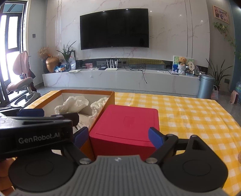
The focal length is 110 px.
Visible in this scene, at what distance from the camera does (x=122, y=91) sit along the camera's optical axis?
169.5 cm

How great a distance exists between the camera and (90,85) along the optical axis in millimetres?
1830

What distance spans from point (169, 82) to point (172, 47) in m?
0.580

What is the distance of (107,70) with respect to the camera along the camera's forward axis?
5.479 ft

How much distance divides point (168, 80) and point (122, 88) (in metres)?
0.719

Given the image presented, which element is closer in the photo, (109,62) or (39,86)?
(109,62)

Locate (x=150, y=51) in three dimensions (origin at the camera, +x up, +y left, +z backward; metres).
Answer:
(0.797, -0.499, -1.611)

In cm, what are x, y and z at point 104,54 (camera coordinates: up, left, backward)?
(80.6, 25.9, -179.3)

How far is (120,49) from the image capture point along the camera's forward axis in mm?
1698

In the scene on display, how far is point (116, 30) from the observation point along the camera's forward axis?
1481 millimetres

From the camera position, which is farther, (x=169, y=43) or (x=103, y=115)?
(x=169, y=43)

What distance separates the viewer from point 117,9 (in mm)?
1304

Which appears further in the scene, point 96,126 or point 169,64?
point 169,64

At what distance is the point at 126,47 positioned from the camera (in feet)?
5.452

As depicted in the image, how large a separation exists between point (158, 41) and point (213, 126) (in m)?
1.586

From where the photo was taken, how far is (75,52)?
6.119ft

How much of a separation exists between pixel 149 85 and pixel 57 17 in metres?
2.269
